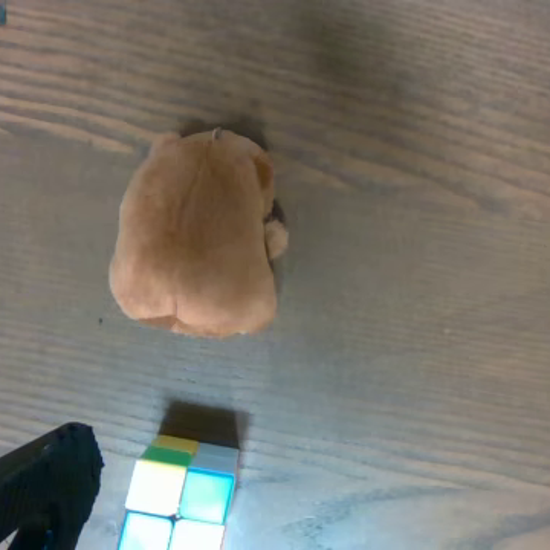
If I rotate the picture 270 degrees clockwise, is the gripper below or above the brown plush toy?
A: below
B: above
=> B
A vertical line starts at the photo's centre and slides sideways. To cross the multicoloured plastic cube near 185,474 before reaching a side edge, which way should it slide, left or right?
A: left
B: right
=> A
